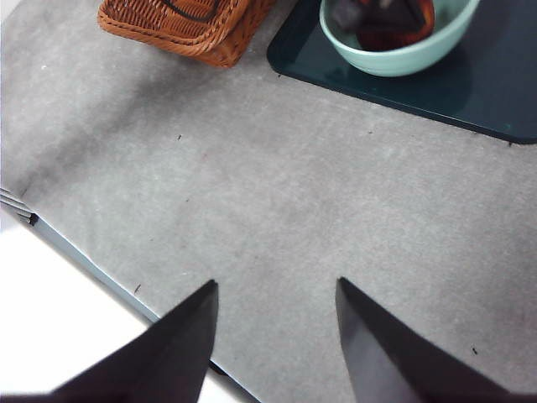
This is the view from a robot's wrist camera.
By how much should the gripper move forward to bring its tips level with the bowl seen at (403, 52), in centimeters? Roughly 18.3cm
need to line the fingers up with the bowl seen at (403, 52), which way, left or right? Right
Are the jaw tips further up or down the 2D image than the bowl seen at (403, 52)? Down
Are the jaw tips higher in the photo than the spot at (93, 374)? Yes
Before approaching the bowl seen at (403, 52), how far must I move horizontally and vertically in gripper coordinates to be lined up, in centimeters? Right: 8.9cm / up: 7.2cm
